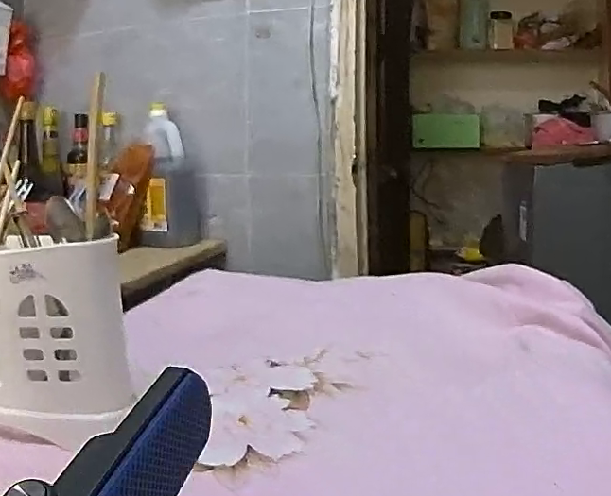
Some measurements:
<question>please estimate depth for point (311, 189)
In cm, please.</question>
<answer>102.7 cm, roughly.</answer>
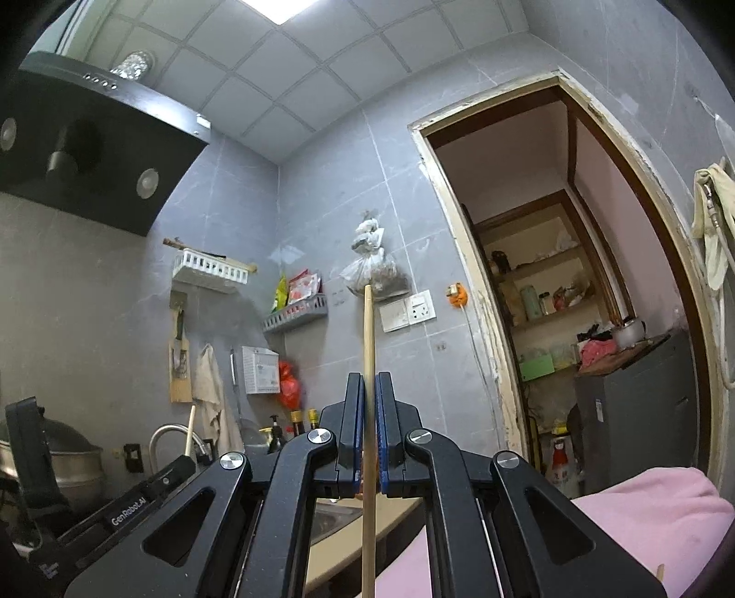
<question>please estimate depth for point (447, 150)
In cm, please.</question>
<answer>148.1 cm, roughly.</answer>
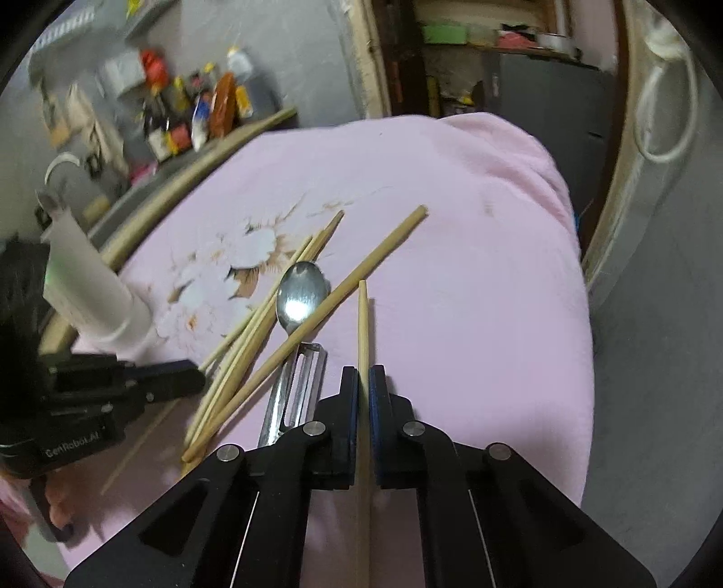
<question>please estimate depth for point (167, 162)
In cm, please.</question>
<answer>65.0 cm, roughly.</answer>
